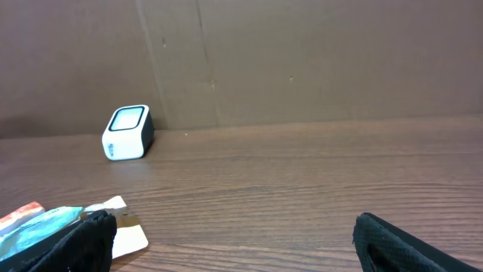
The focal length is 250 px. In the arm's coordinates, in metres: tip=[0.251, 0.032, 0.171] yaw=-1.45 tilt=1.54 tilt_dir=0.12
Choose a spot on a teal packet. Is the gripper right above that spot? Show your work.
Teal packet: at (44, 225)
Spot straight below the gripper: below the image
Gap right in the image ≈ -0.271 m
Gap up in the image ≈ 0.157 m
Image right, in the arm's axes = (cos(yaw), sin(yaw)) = (cos(-1.45), sin(-1.45)) = (0.121, -0.993)
Image up, in the arm's axes = (-sin(yaw), cos(yaw)) = (0.993, 0.121)
Move = gap right × image right + gap up × image up = -0.271 × (0.121, -0.993) + 0.157 × (0.993, 0.121) = (0.123, 0.288) m
New position = tip + move = (0.251, 0.032) + (0.123, 0.288) = (0.374, 0.320) m
Length of the move = √(0.123² + 0.288²) = 0.313 m
Lined up (within 0.02 m)? 0.313 ≥ 0.02, so no
